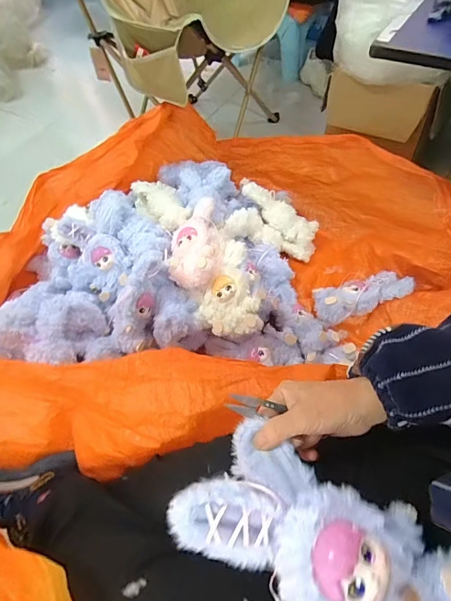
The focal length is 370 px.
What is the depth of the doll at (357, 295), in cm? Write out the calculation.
Edge pixels: (313, 311), (415, 283)
Actual size ≈ 24.4 cm
Apparent size = √((415 - 313)² + (311 - 283)²) = 106 px
Distance = focal length × actual size / apparent size = 370 × 24.4 / 106 = 85.2 cm
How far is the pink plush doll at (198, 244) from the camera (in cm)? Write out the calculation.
Edge pixels: (206, 197), (187, 290)
Actual size ≈ 21.0 cm
Apparent size = √((206 - 187)² + (290 - 197)²) = 95 px
Distance = focal length × actual size / apparent size = 370 × 21.0 / 95 = 81.8 cm
